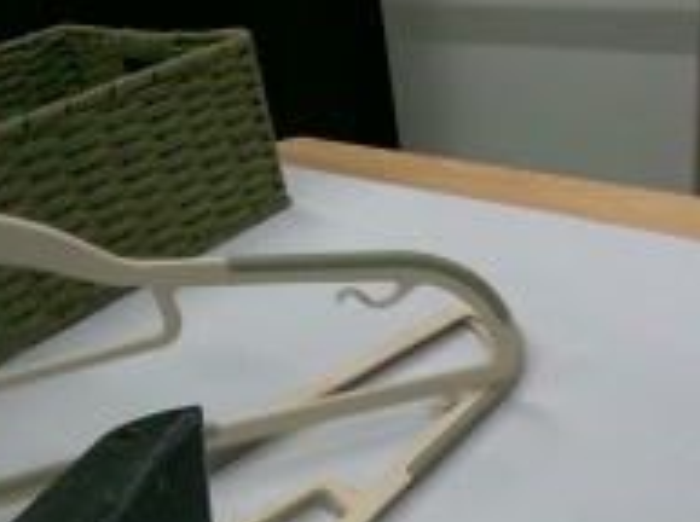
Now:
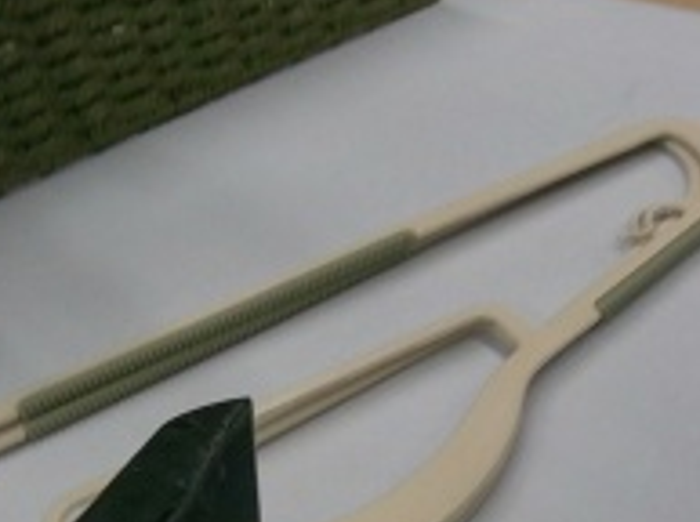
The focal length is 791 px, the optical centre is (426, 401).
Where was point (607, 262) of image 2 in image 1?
[419, 431]
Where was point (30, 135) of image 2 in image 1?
out of view
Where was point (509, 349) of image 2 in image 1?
[342, 512]
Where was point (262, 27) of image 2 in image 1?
[135, 246]
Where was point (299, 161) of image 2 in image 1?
[171, 362]
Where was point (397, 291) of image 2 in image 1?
[253, 472]
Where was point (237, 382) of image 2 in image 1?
out of view
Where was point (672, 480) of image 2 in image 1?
out of view
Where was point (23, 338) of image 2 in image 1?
out of view
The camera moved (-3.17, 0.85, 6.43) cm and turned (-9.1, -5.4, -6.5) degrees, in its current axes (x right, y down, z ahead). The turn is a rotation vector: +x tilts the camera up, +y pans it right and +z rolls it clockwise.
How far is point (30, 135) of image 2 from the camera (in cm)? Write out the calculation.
In image 1: out of view, so can't triangulate
Depth by eye ≈ 37.3 cm
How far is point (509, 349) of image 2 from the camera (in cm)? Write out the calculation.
In image 1: (342, 512)
Lens distortion: small
Without the rotation = (342, 512) rotated by (9.1, 5.4, 6.5) degrees = (413, 380)
Parallax in x = 413 - 509 = -96 px
Pixels from centre = 413 - 426 = -13 px
Depth = (focal length * move right - pixels from centre * move ahead) / parallax = (791 * (-3.17) - (-13) * 6.43) / (-96) = (-2507.47 - (-83.59)) / (-96) = -2423.88 / (-96) = 25.2 cm
